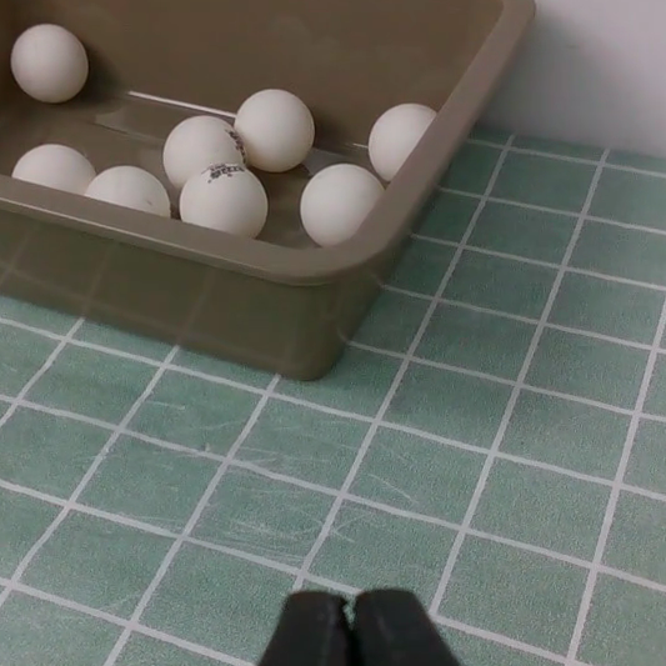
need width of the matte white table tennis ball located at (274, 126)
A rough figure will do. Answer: My estimate is 4cm.
